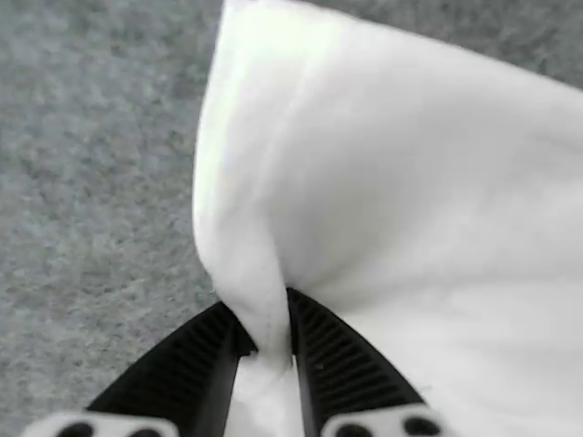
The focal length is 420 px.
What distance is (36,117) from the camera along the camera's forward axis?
2.69 inches

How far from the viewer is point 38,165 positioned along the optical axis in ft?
0.24

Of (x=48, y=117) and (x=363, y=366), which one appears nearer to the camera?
(x=48, y=117)

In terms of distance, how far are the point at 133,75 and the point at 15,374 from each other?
9.8 cm

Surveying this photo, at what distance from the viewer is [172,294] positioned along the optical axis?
0.10 metres

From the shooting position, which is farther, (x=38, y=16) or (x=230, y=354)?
(x=230, y=354)

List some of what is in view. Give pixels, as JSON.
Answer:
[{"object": "white shirt", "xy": [410, 179]}]

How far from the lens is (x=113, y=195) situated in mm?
79

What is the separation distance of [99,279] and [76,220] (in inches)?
0.66

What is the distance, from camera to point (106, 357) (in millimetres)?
112

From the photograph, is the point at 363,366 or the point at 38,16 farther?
the point at 363,366

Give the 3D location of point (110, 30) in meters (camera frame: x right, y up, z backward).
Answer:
(-0.026, 0.027, -0.060)

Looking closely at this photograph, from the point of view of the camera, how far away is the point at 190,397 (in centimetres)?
8.3

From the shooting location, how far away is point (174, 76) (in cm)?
6.5

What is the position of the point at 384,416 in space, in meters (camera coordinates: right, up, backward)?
(0.016, -0.034, -0.074)

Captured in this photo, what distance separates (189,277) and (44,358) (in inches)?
2.05

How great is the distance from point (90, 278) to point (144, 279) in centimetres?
1.2

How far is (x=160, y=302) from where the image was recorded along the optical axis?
9.9 centimetres
